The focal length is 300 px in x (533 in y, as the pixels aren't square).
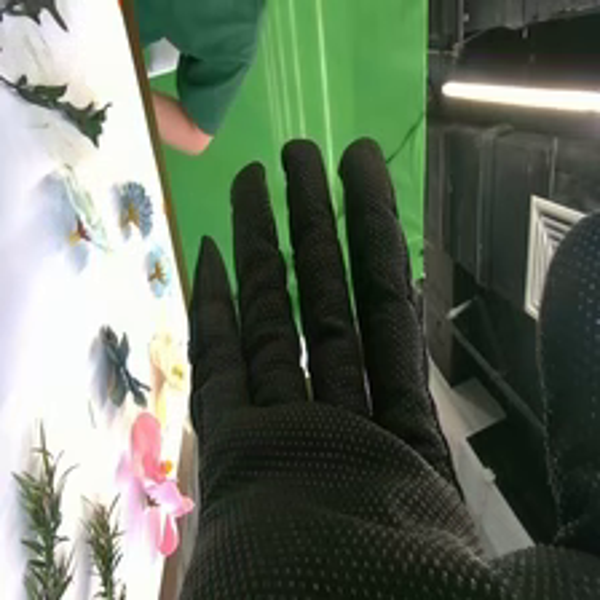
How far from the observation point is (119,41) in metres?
0.328

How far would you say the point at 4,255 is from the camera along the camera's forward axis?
0.153 meters

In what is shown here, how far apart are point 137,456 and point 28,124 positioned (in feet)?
0.483

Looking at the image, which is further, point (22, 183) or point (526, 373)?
point (526, 373)

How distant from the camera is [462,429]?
2103 mm

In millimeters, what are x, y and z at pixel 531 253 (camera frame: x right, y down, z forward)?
(1122, -123, 1472)

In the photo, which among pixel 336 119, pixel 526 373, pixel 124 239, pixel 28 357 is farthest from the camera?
pixel 526 373

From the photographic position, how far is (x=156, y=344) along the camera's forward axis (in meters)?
0.304

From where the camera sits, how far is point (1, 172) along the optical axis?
158 millimetres

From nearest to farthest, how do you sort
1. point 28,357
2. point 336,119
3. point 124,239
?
point 28,357 < point 124,239 < point 336,119

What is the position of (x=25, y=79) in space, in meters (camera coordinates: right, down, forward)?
(-0.169, -0.075, 0.183)

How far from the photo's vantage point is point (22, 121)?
0.177 meters

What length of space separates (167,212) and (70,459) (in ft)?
0.854

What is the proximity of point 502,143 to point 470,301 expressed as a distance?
0.632m

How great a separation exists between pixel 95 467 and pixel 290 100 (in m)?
1.036

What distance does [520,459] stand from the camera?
1962mm

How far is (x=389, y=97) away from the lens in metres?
1.186

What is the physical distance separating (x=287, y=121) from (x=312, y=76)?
12.8 centimetres

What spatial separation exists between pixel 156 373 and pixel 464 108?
192.9cm

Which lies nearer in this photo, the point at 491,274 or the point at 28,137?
the point at 28,137

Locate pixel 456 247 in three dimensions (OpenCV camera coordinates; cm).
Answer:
(98.7, -18.1, 193.8)

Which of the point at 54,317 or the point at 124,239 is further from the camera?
the point at 124,239

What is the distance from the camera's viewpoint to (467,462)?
2.065 metres
